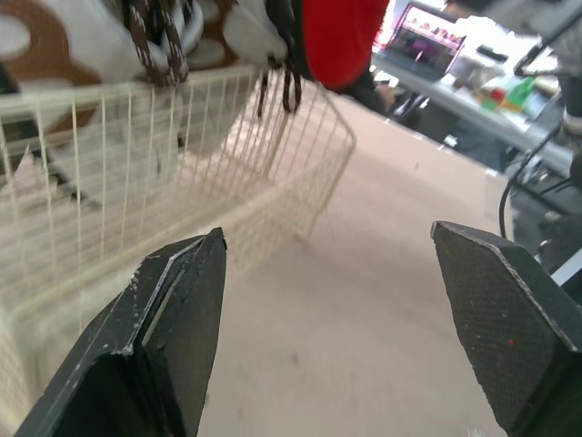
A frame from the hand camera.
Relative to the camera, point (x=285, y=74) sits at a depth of 24.3 cm.
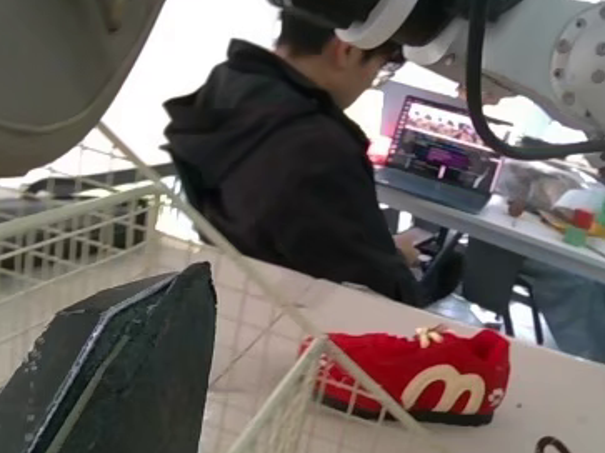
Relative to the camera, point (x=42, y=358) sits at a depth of 7.0 cm.
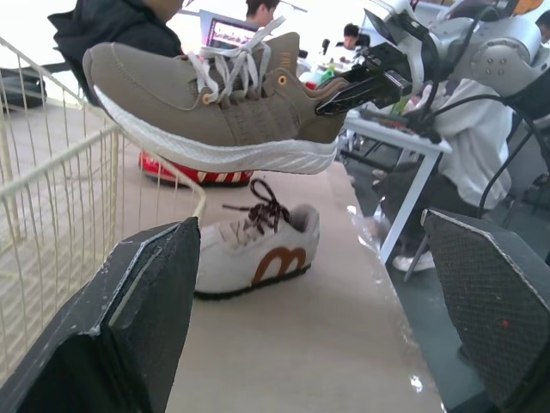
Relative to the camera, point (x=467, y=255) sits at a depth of 8.0 cm.
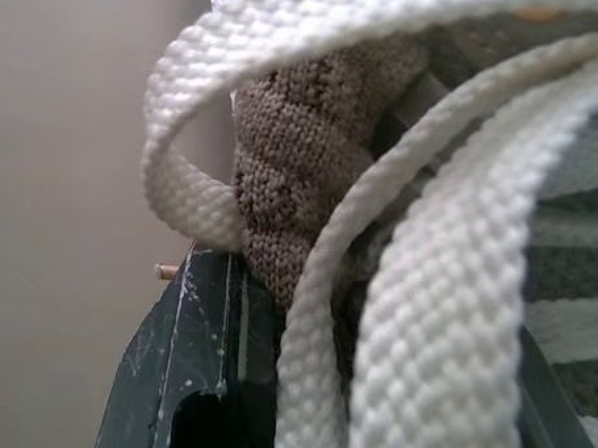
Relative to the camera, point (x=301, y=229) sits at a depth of 7.2 cm.
